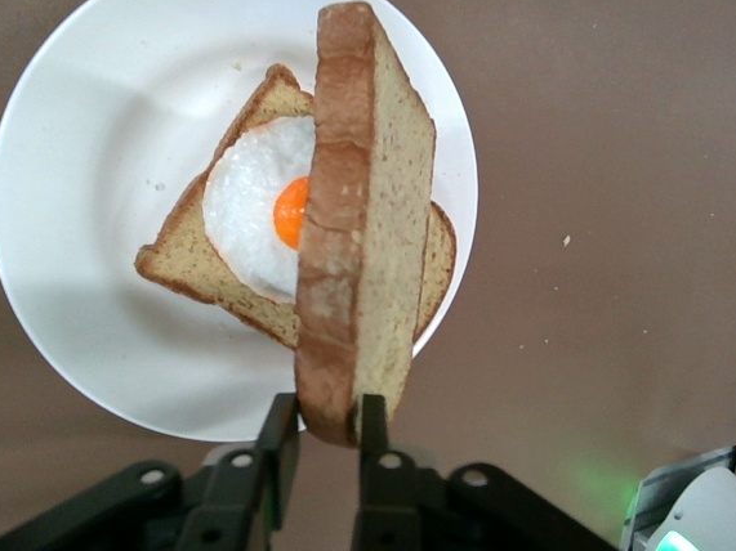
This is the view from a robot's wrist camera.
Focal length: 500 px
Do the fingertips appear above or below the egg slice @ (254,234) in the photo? Below.
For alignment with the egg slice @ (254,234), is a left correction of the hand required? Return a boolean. True
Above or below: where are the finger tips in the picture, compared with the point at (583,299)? Below.
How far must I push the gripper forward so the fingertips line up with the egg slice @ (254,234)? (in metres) 0.071 m.
